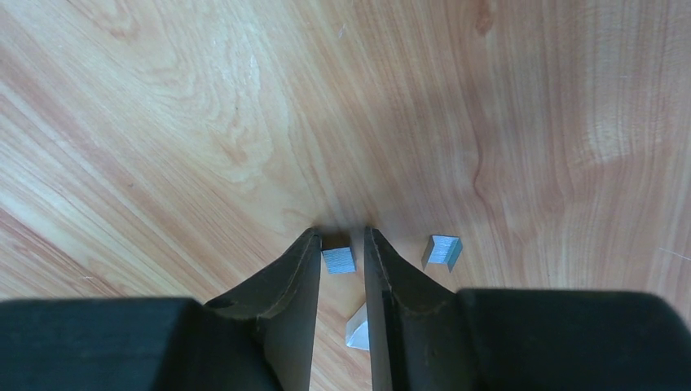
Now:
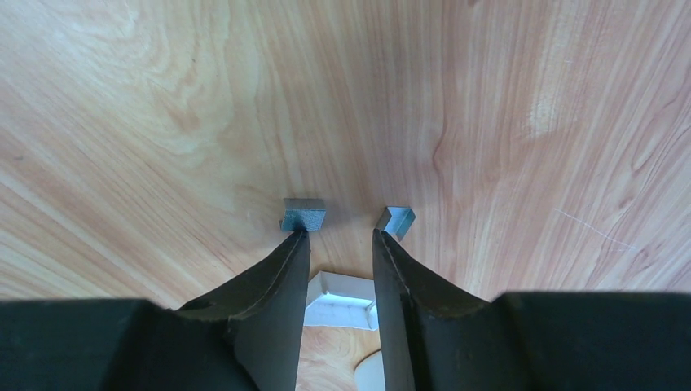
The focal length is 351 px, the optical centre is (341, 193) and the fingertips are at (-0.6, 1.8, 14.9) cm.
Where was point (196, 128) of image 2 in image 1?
[245, 161]
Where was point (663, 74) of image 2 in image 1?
out of view
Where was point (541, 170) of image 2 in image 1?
[623, 201]
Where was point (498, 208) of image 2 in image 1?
[572, 244]
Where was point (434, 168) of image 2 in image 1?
[478, 196]
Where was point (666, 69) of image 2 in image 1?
out of view
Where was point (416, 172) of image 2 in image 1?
[458, 200]
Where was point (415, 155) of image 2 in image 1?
[452, 184]
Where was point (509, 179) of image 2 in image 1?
[579, 210]
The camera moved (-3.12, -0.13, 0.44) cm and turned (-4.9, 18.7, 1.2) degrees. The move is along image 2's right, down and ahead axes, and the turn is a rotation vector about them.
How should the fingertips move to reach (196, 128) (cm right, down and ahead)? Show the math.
Same point in image 1: (245, 161)
Lens distortion: small
Without the rotation = (245, 161) rotated by (4.9, -18.7, -1.2) degrees = (101, 126)
Disparity in x = 101 - 196 = -95 px
Pixels from centre = 101 - 341 = -240 px
Depth = (focal length · move right - pixels from centre · move ahead) / disparity = (351 · (-3.12) - (-240) · 0.44) / (-95) = (-1095.12 - (-105.6)) / (-95) = -989.52 / (-95) = 10.4 cm
Right of the camera = (x - centre x) · depth / focal length = (196 - 341) · 10.4 / 351 = -4.3 cm
Down from the camera = (y - centre y) · depth / focal length = (128 - 193) · 10.4 / 351 = -1.9 cm
Offset = (right, down, depth) - fingertips = (-4.3, -1.9, 10.4) - (-0.6, 1.8, 14.9) = (-3.7, -3.7, -4.5) cm
If I closed now, would that point be between the fingertips? no
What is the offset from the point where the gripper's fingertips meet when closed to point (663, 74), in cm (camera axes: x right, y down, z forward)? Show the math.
Same point in image 1: out of view, so can't triangulate
Estimated depth ≈ 14.0 cm
Right of the camera ≈ 13.0 cm
Down from the camera ≈ -4.8 cm
Offset = (right, down, depth) - fingertips = (13.0, -4.8, 14.0) - (-0.6, 1.8, 14.9) = (13.6, -6.6, -0.9) cm
If I closed now, would that point be between the fingertips? no
